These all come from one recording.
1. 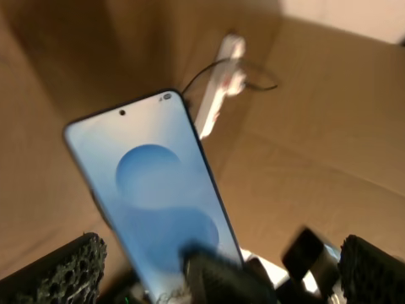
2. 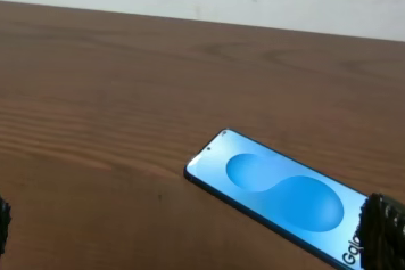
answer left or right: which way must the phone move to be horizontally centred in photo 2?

Left.

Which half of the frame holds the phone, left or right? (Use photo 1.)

Left.

